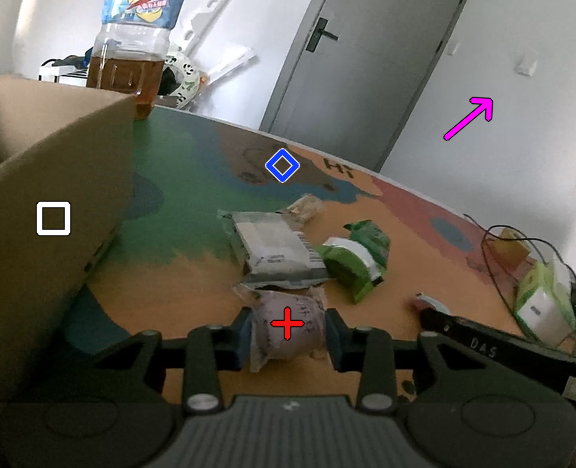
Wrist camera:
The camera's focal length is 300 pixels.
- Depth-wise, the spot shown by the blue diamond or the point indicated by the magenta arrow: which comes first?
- The spot shown by the blue diamond.
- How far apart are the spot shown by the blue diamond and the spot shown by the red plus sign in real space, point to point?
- 28 centimetres.
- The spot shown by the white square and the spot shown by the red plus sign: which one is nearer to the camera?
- The spot shown by the white square.
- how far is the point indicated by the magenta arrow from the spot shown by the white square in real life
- 150 centimetres.
